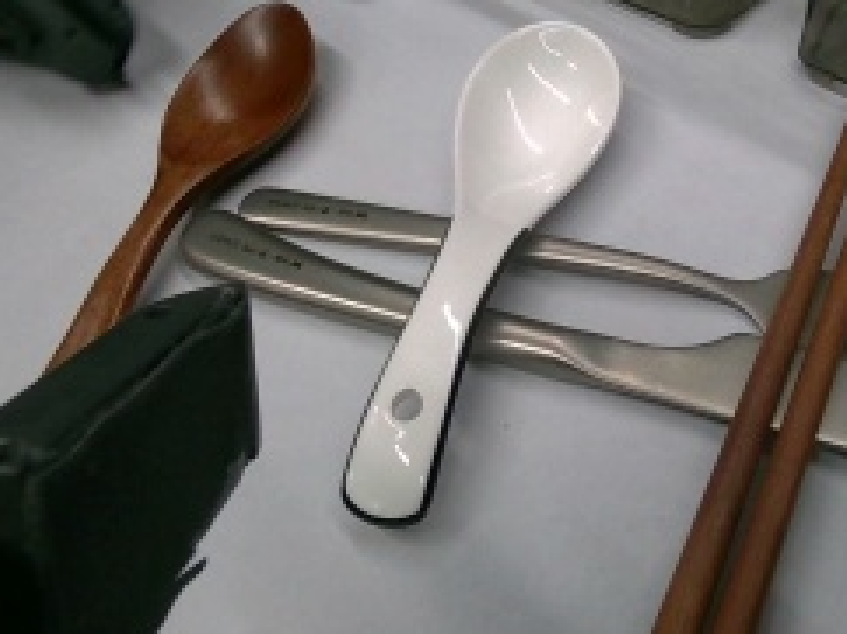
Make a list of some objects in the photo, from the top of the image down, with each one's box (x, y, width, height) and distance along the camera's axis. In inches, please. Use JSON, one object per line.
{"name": "brown wooden spoon", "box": [49, 4, 266, 364], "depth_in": 8.5}
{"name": "white spoon", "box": [343, 21, 280, 504], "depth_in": 7.6}

